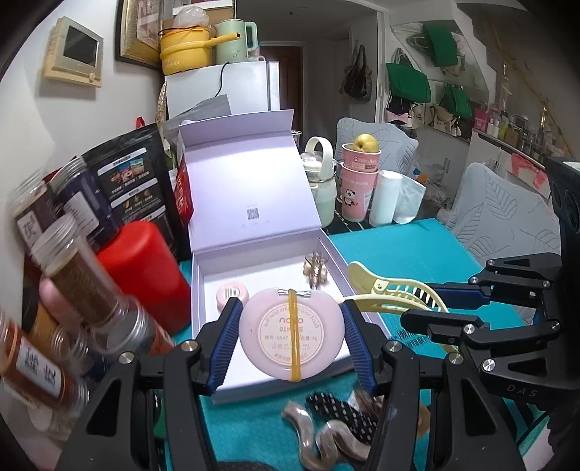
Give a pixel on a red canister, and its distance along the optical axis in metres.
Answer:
[145, 275], 0.221 metres

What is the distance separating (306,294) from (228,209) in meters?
0.28

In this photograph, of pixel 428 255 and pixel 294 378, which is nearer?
pixel 294 378

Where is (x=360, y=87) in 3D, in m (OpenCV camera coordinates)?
(0.695, -1.537, 1.682)

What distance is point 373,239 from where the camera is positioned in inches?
17.59

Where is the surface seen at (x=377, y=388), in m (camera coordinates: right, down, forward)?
(0.031, 0.050, 0.062)

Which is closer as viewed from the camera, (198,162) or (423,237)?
(198,162)

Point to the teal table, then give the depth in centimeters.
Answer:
(417, 250), 41.6 centimeters

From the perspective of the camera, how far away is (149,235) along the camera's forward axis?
9.04 inches

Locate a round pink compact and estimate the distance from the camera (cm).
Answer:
(290, 335), 10.3 cm

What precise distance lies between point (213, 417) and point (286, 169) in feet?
1.35

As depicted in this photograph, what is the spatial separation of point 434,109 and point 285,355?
2639 millimetres

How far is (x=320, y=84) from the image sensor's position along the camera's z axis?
2.56m

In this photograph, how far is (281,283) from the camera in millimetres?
360

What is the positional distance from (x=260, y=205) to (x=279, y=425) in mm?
330

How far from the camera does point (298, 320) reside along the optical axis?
0.354ft

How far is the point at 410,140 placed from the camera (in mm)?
545

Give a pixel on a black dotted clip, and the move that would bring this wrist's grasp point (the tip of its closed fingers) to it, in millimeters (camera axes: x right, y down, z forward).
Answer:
(339, 409), offset (52, 135, 49)

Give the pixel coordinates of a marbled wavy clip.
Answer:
(326,440)

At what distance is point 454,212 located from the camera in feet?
1.69

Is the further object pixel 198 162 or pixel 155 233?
pixel 198 162

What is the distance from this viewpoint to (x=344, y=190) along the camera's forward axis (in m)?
0.49

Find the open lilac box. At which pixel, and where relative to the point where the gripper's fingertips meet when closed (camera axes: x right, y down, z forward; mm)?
(251, 175), offset (-68, -160, 254)
